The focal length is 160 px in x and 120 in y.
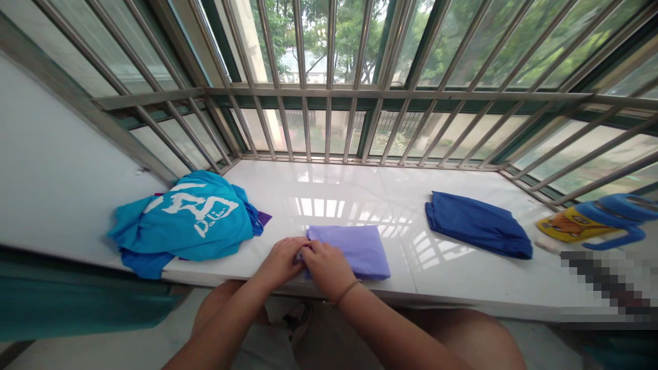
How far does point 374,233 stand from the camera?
0.499m

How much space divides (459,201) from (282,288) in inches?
31.97

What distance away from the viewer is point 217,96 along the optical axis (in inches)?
26.94

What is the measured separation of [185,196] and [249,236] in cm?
27.4

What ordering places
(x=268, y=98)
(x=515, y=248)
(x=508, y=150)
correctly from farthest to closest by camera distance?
1. (x=508, y=150)
2. (x=268, y=98)
3. (x=515, y=248)

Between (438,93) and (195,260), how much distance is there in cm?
105.5

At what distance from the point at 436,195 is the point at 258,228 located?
690 mm

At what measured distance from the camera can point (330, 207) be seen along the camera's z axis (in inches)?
51.98

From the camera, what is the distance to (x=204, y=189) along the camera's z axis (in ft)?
1.933

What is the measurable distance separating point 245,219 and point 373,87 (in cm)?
75.9

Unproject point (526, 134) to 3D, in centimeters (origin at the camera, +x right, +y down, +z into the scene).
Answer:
(91.9, -27.3, 72.1)

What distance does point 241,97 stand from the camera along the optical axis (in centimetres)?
67.4

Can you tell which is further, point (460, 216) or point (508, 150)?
point (508, 150)

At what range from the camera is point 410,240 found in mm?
1163

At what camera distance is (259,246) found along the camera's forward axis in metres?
0.491

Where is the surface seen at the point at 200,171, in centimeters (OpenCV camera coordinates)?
(-52.2, -4.5, 67.3)

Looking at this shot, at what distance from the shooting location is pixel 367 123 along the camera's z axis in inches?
30.15

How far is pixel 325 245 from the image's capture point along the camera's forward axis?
1.269 feet

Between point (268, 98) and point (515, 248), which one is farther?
point (268, 98)

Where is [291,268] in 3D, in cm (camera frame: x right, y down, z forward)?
(-8.0, 28.7, 39.3)

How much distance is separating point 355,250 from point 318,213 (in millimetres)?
1075

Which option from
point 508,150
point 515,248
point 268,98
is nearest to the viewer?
point 515,248
